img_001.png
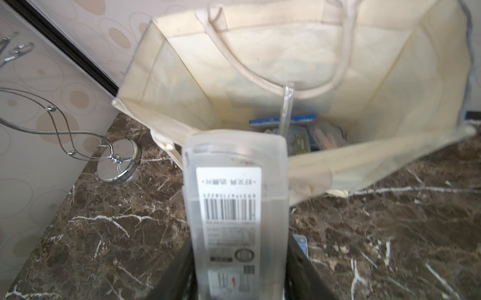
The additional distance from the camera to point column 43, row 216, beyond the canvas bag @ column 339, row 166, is 40.4 cm.
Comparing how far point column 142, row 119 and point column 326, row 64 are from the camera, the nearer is point column 142, row 119.
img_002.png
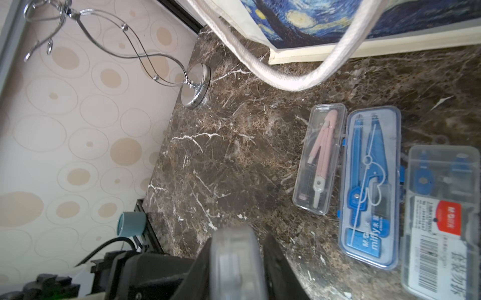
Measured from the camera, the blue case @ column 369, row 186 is 18.2 cm away.
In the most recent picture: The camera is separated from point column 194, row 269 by 6.9 cm.
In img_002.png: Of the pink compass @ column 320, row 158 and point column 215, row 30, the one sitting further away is the pink compass @ column 320, row 158.
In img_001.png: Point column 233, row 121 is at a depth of 47.2 cm.
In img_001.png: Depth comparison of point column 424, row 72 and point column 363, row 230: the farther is point column 363, row 230.
